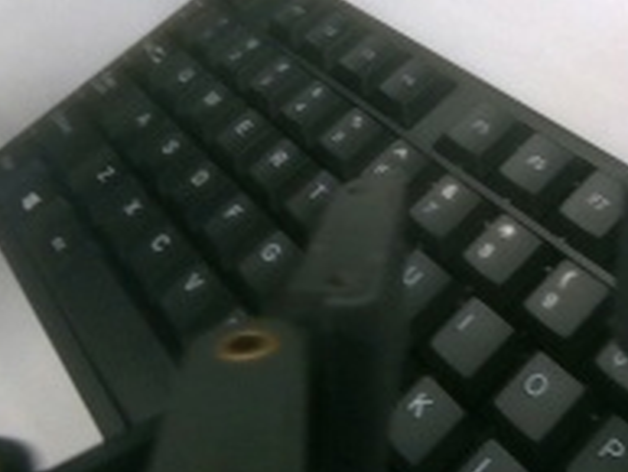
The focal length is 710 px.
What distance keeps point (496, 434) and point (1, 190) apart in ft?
0.573

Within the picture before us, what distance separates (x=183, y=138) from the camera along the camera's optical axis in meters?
0.216

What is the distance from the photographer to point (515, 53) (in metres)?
0.213

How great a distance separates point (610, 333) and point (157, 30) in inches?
7.47

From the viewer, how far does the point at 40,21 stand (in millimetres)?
328

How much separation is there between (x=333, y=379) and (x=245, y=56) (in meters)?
0.169

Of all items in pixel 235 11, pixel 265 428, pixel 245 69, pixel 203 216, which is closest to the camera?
pixel 265 428

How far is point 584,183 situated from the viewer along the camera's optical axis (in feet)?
0.497

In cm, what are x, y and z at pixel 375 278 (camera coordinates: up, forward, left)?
(-0.4, 7.5, -0.7)

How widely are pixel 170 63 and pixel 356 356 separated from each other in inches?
7.38

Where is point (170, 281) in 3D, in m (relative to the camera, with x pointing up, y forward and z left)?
(-0.011, 0.190, 0.035)

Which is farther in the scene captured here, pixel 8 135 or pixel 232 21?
pixel 8 135

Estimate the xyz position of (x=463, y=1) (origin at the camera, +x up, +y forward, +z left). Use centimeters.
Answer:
(8.1, 23.5, -5.1)

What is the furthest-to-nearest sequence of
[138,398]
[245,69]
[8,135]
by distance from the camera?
1. [8,135]
2. [245,69]
3. [138,398]

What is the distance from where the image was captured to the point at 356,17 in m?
0.218

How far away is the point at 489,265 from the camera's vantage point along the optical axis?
0.152 metres

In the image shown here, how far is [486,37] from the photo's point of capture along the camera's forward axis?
222mm

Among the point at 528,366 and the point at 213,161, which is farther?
the point at 213,161

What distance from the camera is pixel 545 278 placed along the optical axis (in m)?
0.146

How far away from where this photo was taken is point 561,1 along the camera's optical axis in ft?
0.715

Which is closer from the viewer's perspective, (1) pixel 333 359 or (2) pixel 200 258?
(1) pixel 333 359

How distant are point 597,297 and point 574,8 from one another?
0.387 feet

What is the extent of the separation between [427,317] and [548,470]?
4.1 cm
